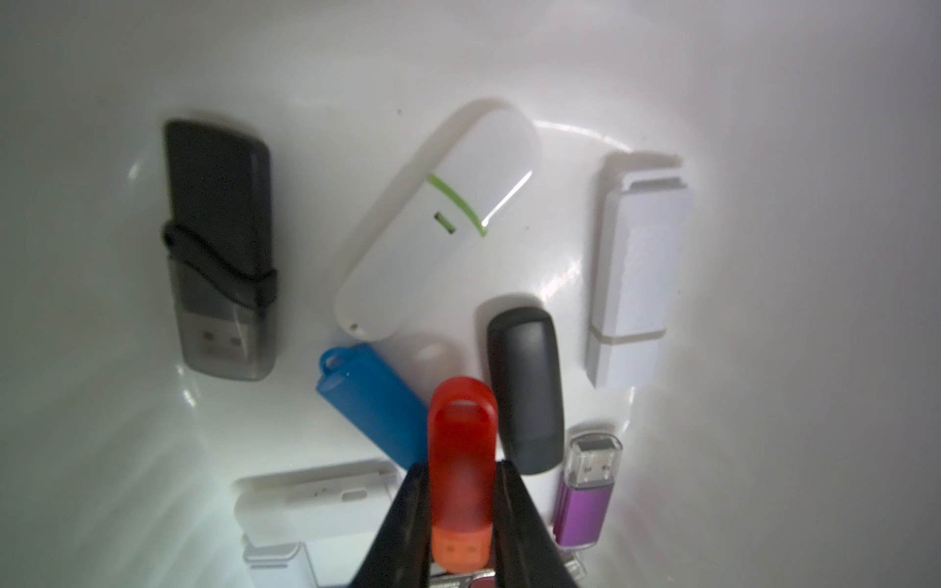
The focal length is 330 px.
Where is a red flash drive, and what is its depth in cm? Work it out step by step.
Position in the image: (462, 413)
Opposite edges: (430, 475), (494, 475)
Span in the image = 494 − 430 = 64 px
Actual span ≈ 1.7 cm
Depth = focal length × actual span / span in the image = 330 × 1.7 / 64 = 8.8 cm
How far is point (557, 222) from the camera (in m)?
0.081
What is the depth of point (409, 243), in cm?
7.7
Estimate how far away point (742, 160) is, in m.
0.076
